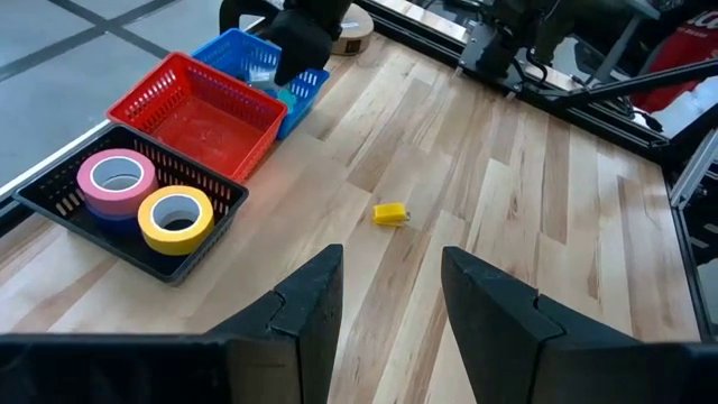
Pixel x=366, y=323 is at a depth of 0.359 meters.
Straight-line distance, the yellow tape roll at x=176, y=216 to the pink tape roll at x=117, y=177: 0.073 meters.
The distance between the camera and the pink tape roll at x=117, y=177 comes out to 0.346 meters.
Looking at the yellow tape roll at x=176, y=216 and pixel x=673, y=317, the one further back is pixel x=673, y=317.
